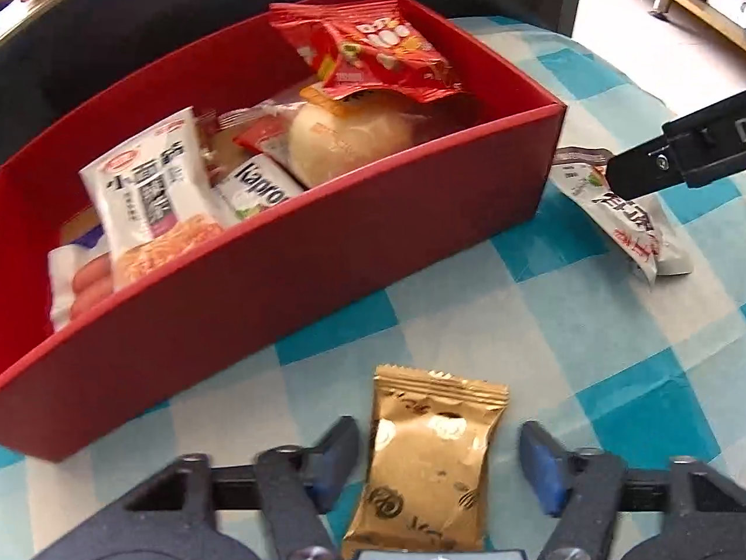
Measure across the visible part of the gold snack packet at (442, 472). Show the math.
Real span: about 4.0 cm
Edge pixels: (369, 460), (487, 480)
Apparent span = sqrt((487 - 369)^2 + (480 - 460)^2) = 120 px
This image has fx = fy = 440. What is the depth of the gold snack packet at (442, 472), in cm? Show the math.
Depth = focal length * real span / apparent span = 440 * 4.0 / 120 = 14.7 cm
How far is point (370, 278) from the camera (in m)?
0.177
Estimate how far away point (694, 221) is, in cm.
20.8
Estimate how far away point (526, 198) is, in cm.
18.8
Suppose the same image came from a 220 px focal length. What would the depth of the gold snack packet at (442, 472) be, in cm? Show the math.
Depth = focal length * real span / apparent span = 220 * 4.0 / 120 = 7.3 cm
